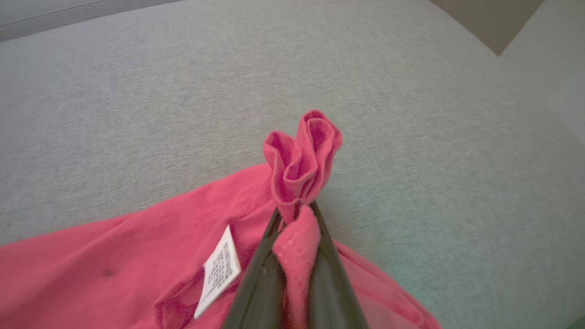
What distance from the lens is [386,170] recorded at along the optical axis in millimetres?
177

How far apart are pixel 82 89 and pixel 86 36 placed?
105 millimetres

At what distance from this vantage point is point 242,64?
9.10 inches

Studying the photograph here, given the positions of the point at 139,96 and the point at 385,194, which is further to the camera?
the point at 139,96

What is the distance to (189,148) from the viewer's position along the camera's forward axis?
6.88 inches

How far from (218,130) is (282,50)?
12.5cm

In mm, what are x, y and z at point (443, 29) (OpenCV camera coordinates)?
(197, -177, 288)

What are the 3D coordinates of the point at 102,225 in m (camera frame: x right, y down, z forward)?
(-0.120, 0.038, 0.141)

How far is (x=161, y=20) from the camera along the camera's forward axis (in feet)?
0.89

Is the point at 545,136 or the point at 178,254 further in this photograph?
the point at 545,136

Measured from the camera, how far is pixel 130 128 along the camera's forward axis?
18.2 centimetres

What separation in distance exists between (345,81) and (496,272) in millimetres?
190

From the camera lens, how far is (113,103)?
0.20 m

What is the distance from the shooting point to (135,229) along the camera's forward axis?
0.13m

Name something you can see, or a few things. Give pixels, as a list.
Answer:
- bunched red fabric [301, 155]
- white label [219, 269]

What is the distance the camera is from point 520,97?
224 mm

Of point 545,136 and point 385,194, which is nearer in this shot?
point 385,194

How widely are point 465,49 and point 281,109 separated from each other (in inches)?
9.71
